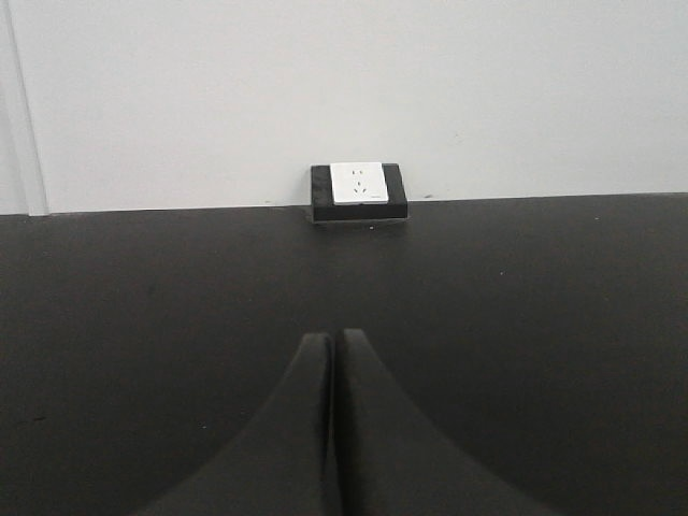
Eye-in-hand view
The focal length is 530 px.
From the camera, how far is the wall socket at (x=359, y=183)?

82.7 cm

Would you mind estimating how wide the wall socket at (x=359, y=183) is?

8.3 cm

